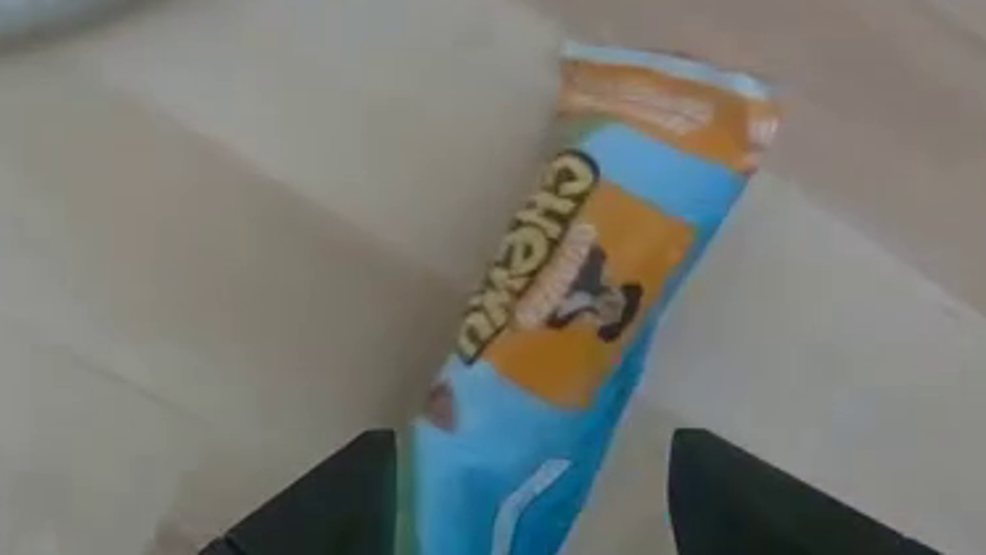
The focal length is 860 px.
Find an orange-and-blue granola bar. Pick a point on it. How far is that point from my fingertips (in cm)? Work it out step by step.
Where the fingertips would meet: at (537, 464), depth ≈ 10.9 cm
Orange-and-blue granola bar: at (585, 339), depth ≈ 12.0 cm
Forward = object depth − fingertip depth = 12.0 − 10.9 = 1.1 cm
Right of the fingertips ≈ 0.8 cm
Down from the fingertips ≈ -1.5 cm
Total distance = √(forward² + right² + down²) = √(1.1² + 0.8² + (-1.5)²) = 2.0 cm
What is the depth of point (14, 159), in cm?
13.7
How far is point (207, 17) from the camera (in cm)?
13.2
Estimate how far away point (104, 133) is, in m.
0.136
